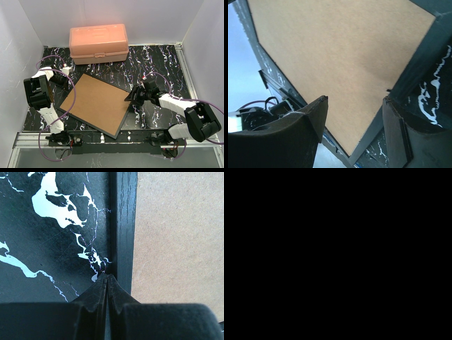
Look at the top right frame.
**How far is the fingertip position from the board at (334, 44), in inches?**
Estimated at 3.3 inches.

